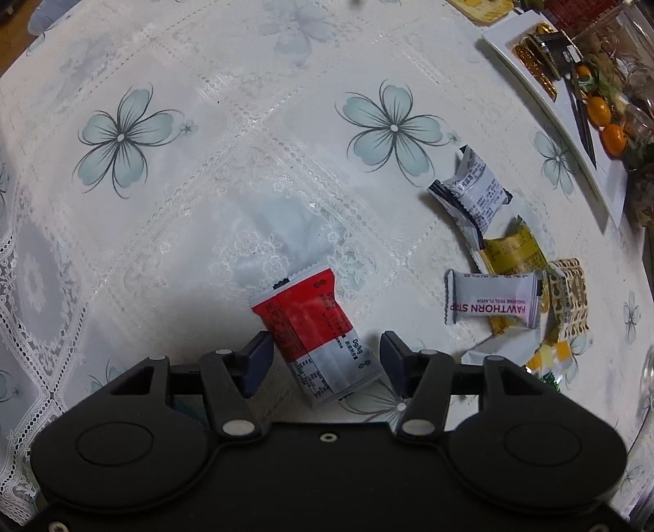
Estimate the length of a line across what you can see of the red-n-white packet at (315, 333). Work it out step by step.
Actual size ~ 6.9 cm
Edge pixels: (287, 282), (349, 393)
Apparent size = sqrt((349 - 287)**2 + (393 - 282)**2) = 127 px
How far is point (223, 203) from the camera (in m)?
0.164
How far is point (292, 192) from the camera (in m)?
0.173
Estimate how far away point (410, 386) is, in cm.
10.7
